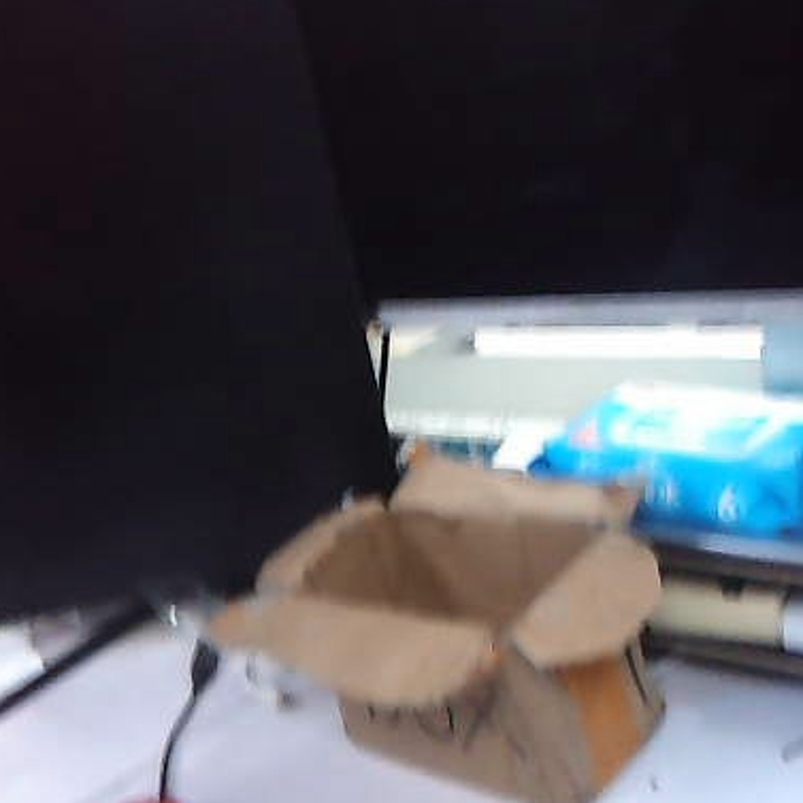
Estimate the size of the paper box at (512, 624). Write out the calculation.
Real size ≈ 26.4 cm
Opposite edges: (285, 545), (647, 671)
Size in the image = √((647 − 285)² + (671 − 545)²) = 383 px
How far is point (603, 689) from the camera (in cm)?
57.4
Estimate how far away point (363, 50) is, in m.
0.681
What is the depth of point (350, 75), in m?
0.695
